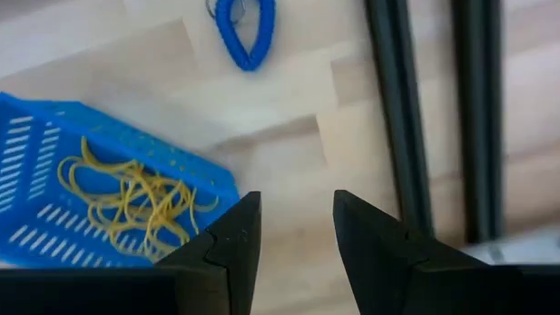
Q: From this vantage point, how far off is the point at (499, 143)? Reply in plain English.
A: The camera depth at the point at (499, 143) is 20.9 cm.
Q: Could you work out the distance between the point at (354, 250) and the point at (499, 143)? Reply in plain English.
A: The vector from the point at (354, 250) to the point at (499, 143) has a length of 18.4 cm.
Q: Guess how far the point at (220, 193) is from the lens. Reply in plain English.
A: Along the camera's viewing axis, the point at (220, 193) is 18.0 cm out.
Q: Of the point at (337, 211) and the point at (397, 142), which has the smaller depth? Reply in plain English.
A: The point at (337, 211) and the point at (397, 142) differ in depth, and the closer of them is the point at (337, 211).
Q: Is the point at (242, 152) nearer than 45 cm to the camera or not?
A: yes
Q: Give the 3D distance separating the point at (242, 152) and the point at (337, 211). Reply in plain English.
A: The 3D distance between the point at (242, 152) and the point at (337, 211) comes to 13.5 cm.
